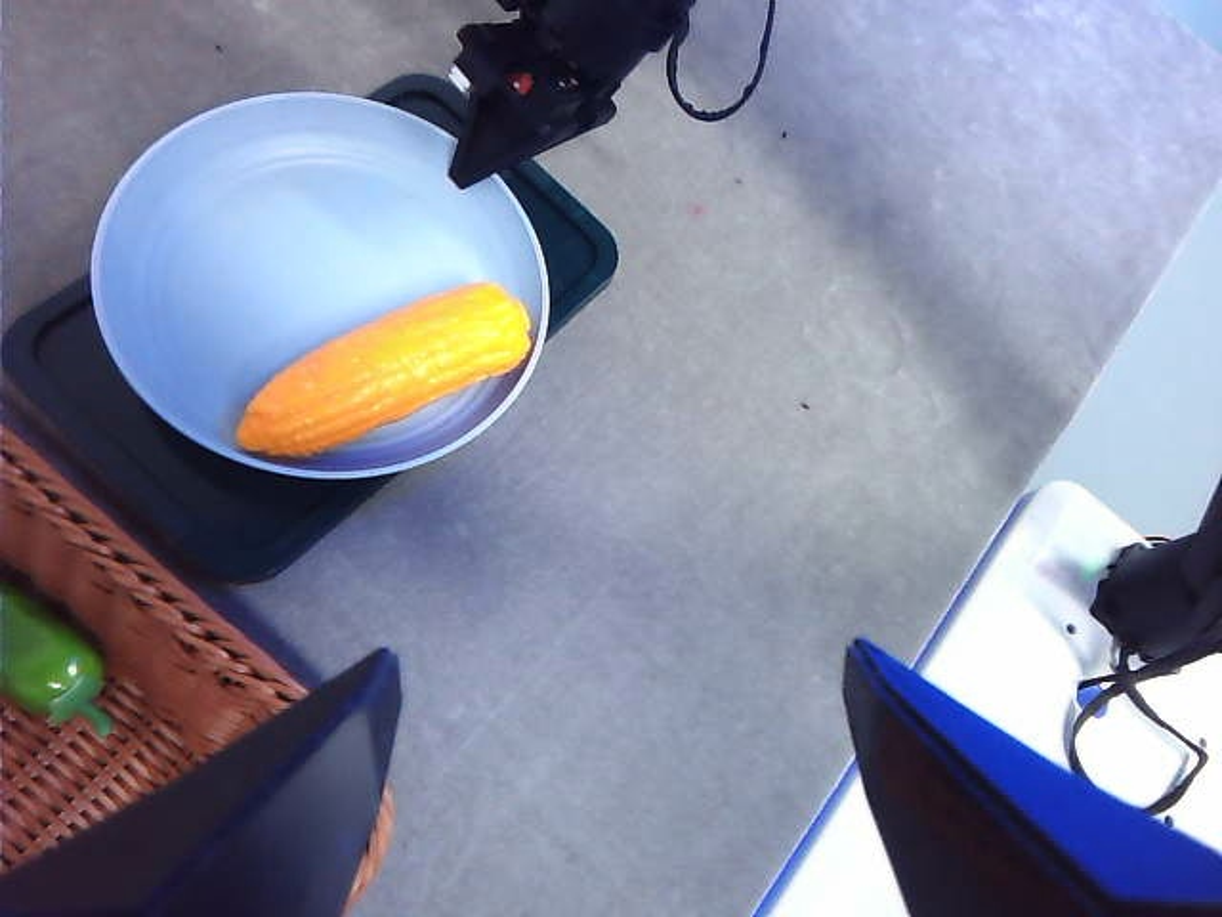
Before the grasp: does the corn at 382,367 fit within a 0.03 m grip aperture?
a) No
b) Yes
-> a
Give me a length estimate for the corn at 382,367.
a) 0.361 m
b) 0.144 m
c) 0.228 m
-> b
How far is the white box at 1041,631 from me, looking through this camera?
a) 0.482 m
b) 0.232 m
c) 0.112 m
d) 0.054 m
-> a
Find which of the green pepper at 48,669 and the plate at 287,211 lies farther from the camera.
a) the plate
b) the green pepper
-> a
